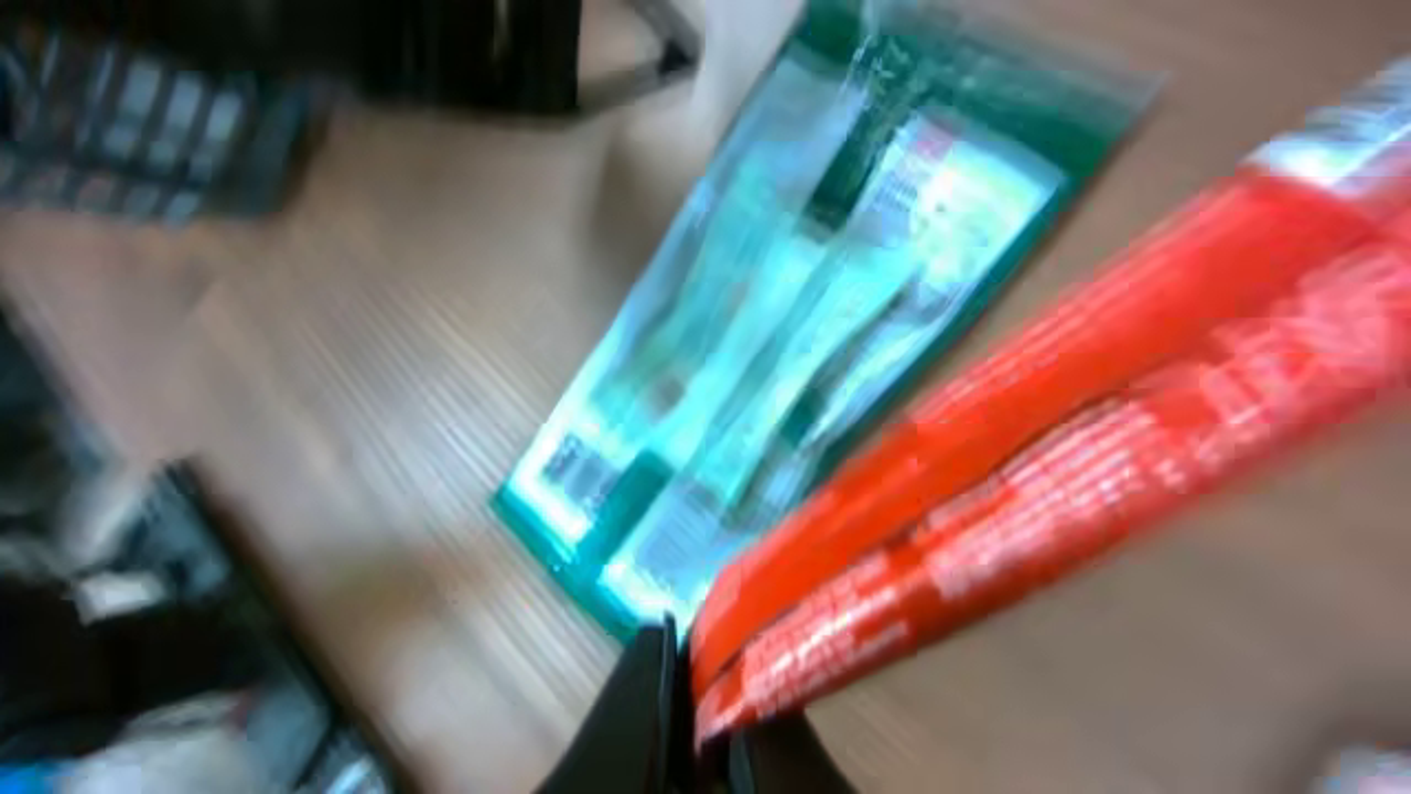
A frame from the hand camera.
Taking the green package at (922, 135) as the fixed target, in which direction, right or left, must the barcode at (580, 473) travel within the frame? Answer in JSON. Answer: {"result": "right"}
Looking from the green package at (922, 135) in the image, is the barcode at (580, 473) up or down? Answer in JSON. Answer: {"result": "down"}
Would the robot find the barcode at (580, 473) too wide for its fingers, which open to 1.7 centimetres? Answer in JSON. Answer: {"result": true}
